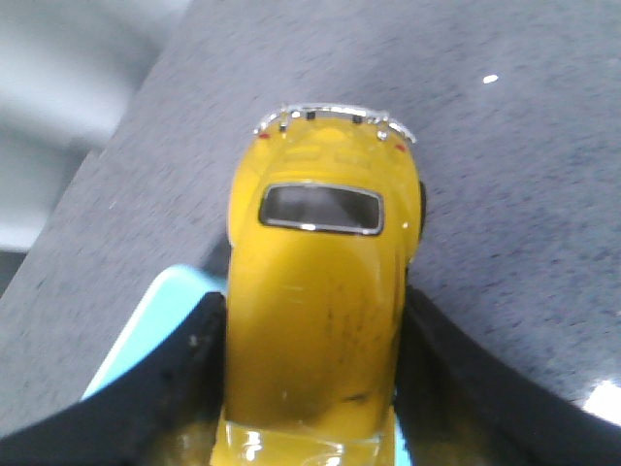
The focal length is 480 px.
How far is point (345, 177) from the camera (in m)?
0.100
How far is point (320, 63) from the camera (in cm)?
32.1
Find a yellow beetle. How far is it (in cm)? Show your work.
Pixel: (326, 214)
Opposite edges: (228, 280), (404, 292)
Size in the image = √((404 − 228)² + (292 − 280)²) = 176 px
Actual size ≈ 3.7 cm
Depth = focal length × actual size ÷ size in the image = 480 × 3.7 ÷ 176 = 10.1 cm
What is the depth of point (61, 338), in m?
0.350
